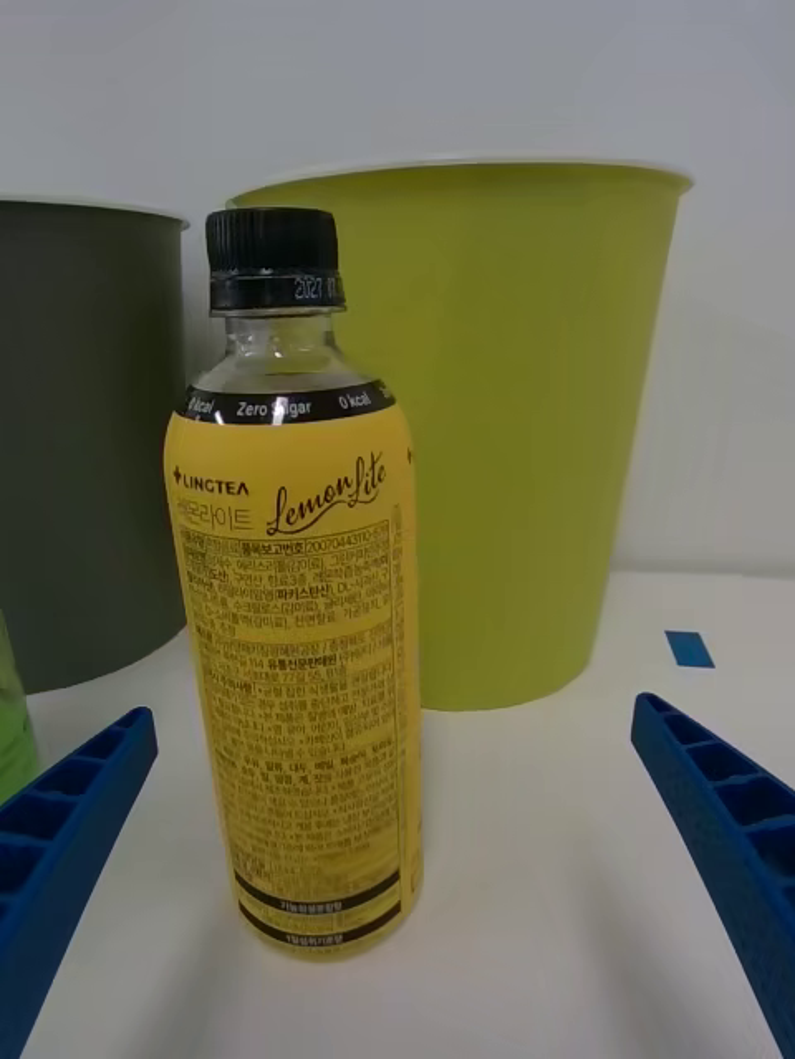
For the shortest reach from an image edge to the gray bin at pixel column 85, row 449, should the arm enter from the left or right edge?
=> Left.
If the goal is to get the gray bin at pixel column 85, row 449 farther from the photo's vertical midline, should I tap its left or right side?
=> Right.
